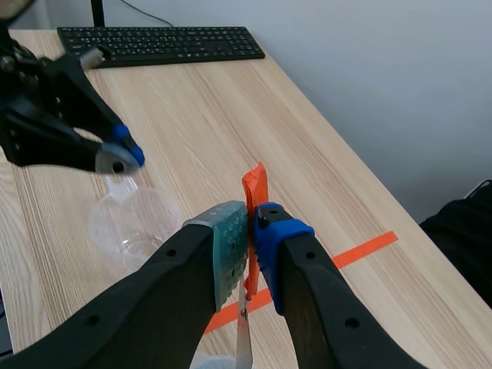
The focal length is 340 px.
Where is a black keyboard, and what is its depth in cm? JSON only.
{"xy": [133, 45], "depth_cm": 67.4}
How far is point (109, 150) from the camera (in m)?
0.228
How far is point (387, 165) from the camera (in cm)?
109.7
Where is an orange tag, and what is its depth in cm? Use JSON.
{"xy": [255, 181], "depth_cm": 12.5}
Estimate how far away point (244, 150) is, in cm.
60.7
